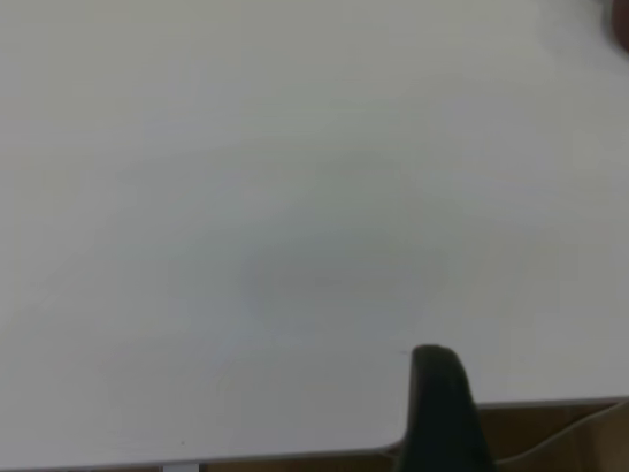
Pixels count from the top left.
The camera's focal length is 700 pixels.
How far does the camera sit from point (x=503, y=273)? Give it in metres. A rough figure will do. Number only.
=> 0.50
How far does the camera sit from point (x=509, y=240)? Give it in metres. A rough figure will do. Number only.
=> 0.51
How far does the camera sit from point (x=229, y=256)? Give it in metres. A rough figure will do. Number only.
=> 0.51
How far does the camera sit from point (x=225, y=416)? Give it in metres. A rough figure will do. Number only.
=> 0.46
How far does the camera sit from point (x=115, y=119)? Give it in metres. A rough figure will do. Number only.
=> 0.56
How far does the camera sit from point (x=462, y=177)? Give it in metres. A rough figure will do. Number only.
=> 0.53
